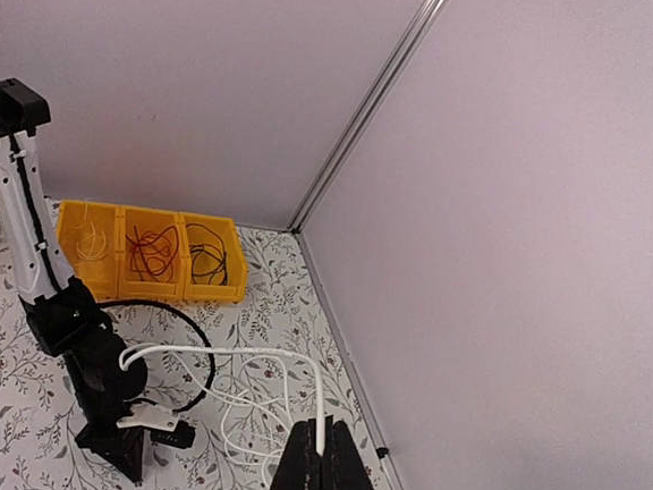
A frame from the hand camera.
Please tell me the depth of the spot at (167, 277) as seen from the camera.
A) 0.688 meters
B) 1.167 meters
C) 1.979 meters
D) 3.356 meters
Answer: A)
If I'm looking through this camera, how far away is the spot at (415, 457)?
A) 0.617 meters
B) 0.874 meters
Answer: A)
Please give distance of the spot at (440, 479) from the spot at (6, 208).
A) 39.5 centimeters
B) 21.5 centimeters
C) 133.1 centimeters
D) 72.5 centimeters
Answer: D)
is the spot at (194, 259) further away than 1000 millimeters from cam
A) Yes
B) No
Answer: B)
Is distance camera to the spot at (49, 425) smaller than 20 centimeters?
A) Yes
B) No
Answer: B)
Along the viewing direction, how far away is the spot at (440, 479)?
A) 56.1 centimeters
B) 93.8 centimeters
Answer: A)
